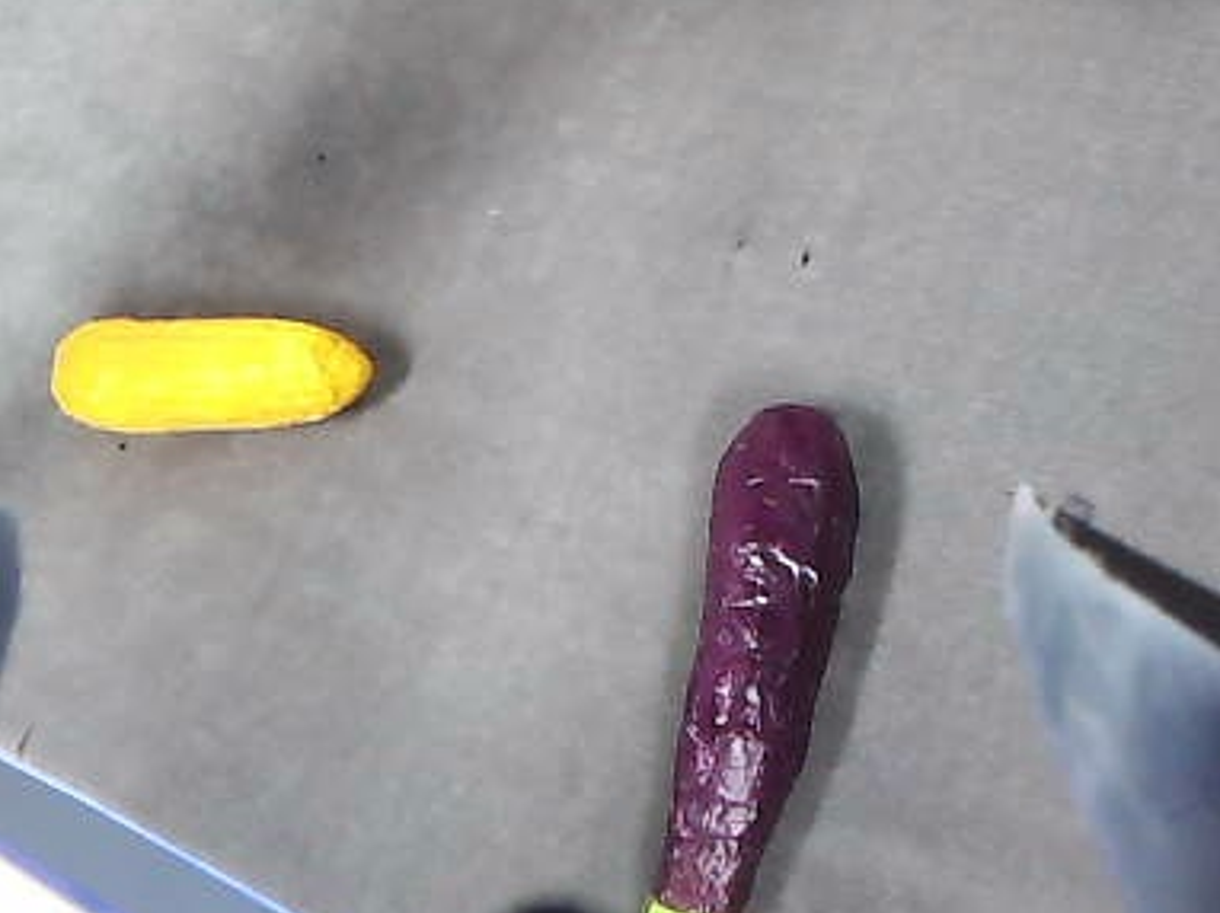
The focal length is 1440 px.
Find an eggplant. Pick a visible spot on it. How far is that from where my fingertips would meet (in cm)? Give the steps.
Where the fingertips would meet: at (532, 535), depth ≈ 13.4 cm
Eggplant: at (780, 534), depth ≈ 40.1 cm
Ahead = object depth - fingertip depth = 40.1 - 13.4 = 26.7 cm
Right of the fingertips ≈ 6.9 cm
Down from the fingertips ≈ 5.2 cm
Distance = √(ahead² + right² + down²) = √(26.7² + 6.9² + 5.2²) = 28.1 cm
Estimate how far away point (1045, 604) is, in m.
0.127
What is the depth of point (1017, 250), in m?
0.452
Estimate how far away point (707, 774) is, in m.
0.390
